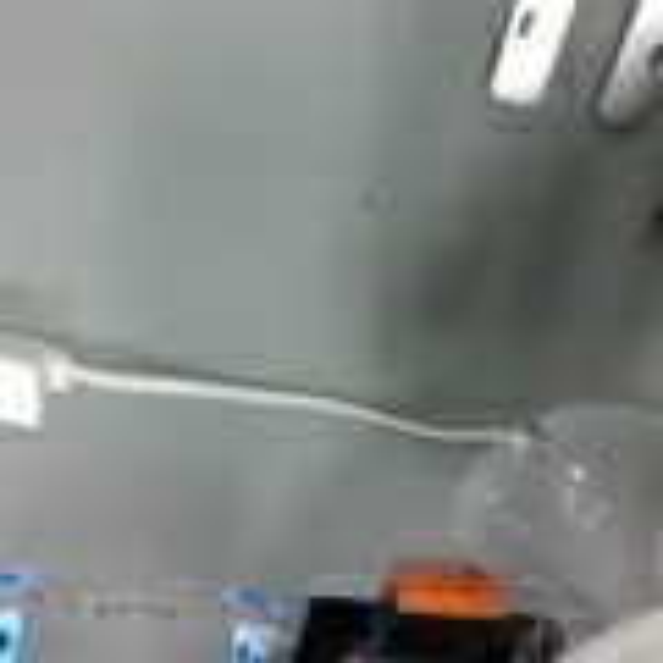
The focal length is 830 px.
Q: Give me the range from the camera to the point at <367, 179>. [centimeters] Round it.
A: About 34 centimeters.
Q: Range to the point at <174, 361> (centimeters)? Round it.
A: About 37 centimeters.
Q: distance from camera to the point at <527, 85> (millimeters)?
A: About 326 millimeters.
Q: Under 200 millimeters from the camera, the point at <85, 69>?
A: No.
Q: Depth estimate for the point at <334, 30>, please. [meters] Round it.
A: About 0.31 meters.
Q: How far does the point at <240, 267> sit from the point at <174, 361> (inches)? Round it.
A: About 2 inches.
